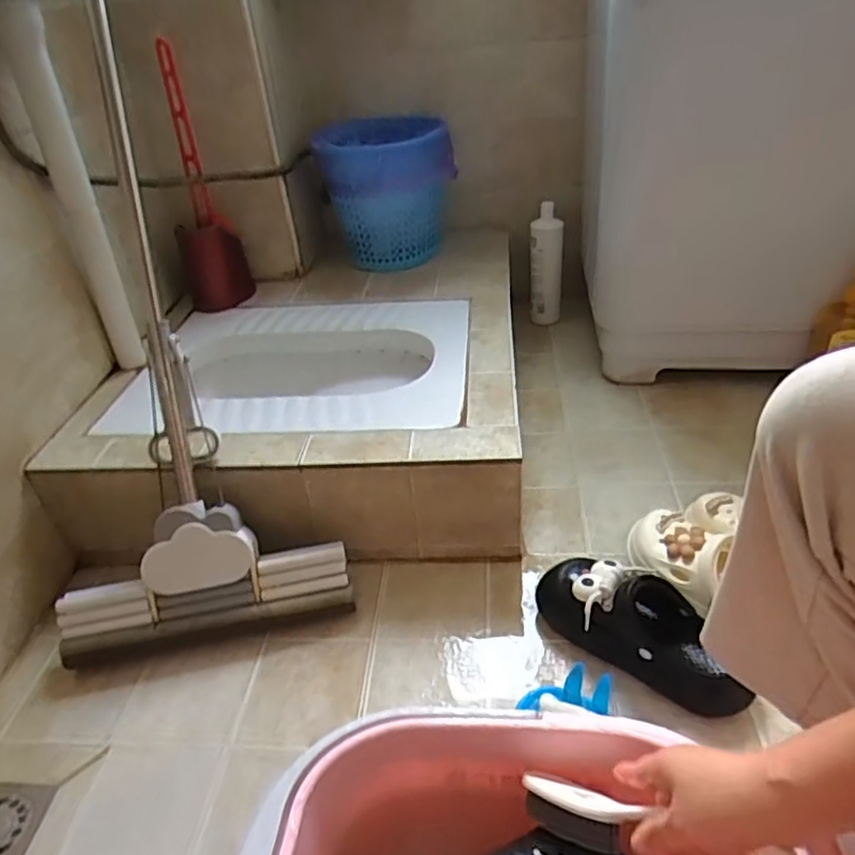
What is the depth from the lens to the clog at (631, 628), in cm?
76.4
